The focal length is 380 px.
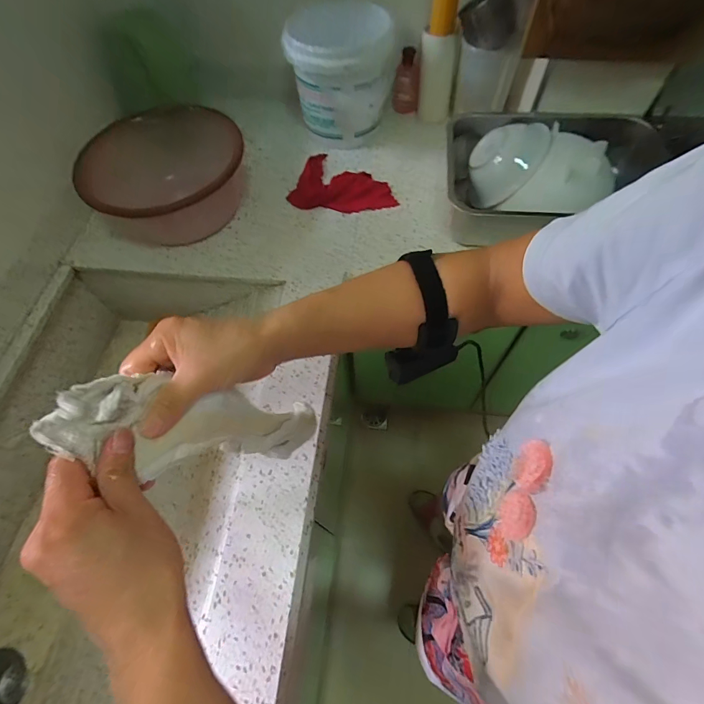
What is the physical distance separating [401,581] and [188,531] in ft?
2.316

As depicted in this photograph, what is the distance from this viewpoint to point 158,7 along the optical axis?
0.810 meters

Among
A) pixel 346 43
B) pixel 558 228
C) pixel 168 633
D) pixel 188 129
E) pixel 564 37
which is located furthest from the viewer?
pixel 346 43

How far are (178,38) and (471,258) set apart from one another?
3.019ft

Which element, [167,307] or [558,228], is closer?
[558,228]

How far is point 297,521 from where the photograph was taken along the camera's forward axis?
509 mm

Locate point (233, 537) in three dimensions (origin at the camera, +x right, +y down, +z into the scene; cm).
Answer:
(-15.6, 24.5, 50.1)

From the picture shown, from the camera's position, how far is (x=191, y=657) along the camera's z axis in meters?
0.201

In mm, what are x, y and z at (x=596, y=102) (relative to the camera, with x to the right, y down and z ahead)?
(466, -475, 731)

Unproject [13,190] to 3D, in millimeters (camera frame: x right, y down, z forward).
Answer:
(-598, -285, 672)

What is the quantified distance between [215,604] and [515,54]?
3.425ft

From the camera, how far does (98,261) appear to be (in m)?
0.739

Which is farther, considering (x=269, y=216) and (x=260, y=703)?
(x=269, y=216)

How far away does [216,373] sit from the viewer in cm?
27.0

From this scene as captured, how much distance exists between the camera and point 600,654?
0.597ft

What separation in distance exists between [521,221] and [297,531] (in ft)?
1.919

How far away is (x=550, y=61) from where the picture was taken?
659 millimetres

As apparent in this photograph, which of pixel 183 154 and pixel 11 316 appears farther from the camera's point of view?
pixel 183 154

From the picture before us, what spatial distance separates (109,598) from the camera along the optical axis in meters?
0.191

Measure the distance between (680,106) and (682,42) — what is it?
0.203 m

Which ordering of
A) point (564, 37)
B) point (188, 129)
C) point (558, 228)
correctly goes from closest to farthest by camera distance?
point (558, 228)
point (564, 37)
point (188, 129)

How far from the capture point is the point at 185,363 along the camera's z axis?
0.861 ft

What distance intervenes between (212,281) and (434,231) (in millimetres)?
444
